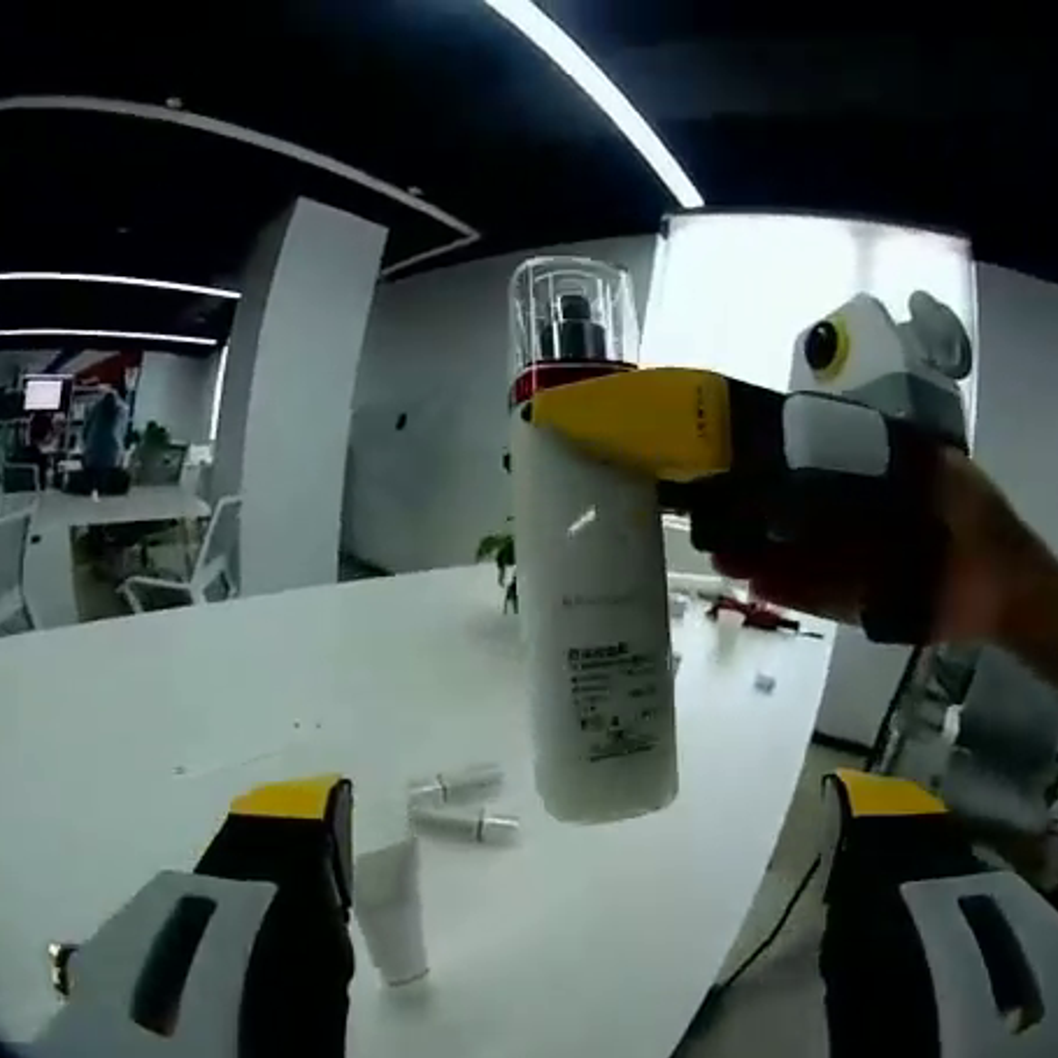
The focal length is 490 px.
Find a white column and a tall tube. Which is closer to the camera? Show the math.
White column: at (310, 277), depth ≈ 225.6 cm
Tall tube: at (589, 535), depth ≈ 11.9 cm
Depths: 11.9 < 225.6
Answer: tall tube
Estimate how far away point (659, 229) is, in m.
2.37
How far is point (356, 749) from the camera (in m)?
0.58
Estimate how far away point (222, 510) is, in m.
1.45
